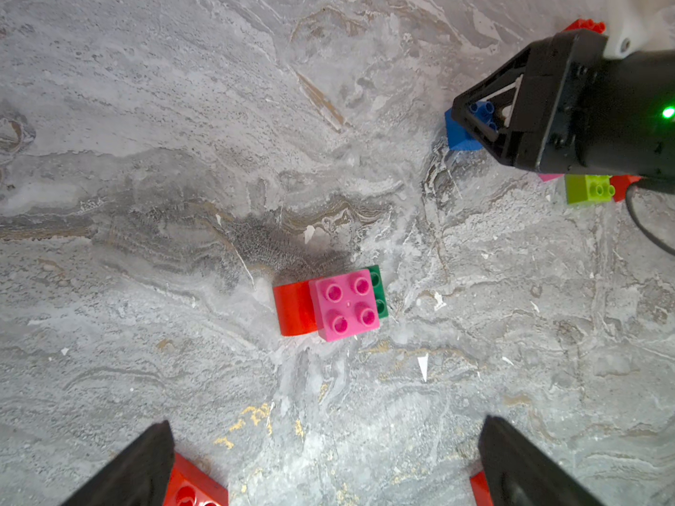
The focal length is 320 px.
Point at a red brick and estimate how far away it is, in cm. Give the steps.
Pixel: (293, 308)
Endpoints: (290, 284), (300, 334)
Size in the image = √((300 − 290)² + (334 − 284)²) = 51 px
Physical size ≈ 3.1 cm
Depth = focal length × physical size / size in the image = 320 × 3.1 / 51 = 19.5 cm
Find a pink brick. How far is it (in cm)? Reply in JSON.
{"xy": [345, 304], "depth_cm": 17.4}
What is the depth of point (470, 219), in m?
0.272
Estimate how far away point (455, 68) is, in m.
0.280
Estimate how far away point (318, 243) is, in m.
0.230
